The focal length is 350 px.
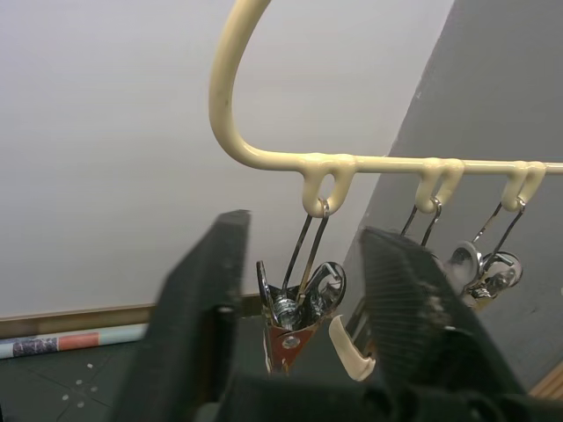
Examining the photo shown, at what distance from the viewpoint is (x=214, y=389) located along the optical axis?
6.5 centimetres

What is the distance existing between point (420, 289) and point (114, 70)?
738 millimetres

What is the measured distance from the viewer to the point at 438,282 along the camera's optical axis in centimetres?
7.3

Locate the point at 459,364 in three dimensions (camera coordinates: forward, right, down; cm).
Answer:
(6.5, 3.3, 2.8)

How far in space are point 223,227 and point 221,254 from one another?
0.013m

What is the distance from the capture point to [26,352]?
2.777 ft

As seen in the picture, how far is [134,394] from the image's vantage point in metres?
0.049

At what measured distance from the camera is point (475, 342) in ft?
0.205

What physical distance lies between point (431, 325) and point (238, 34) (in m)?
0.078

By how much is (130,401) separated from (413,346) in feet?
0.168

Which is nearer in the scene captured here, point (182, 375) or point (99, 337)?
point (182, 375)

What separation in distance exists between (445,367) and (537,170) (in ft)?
0.643

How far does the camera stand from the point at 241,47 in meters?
0.098

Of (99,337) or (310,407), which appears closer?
(310,407)

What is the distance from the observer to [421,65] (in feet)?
2.850

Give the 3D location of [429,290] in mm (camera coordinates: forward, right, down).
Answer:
(71, 30, 16)

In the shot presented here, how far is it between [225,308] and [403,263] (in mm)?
42

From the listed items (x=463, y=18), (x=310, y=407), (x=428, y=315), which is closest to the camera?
(x=310, y=407)

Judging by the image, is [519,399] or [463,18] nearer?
[519,399]

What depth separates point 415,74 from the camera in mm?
877

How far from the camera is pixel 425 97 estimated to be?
0.868 meters

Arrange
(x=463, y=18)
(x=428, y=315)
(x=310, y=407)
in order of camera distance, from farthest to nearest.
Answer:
1. (x=463, y=18)
2. (x=428, y=315)
3. (x=310, y=407)

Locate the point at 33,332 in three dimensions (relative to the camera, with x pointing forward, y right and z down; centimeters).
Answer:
(86.3, -62.3, 30.0)
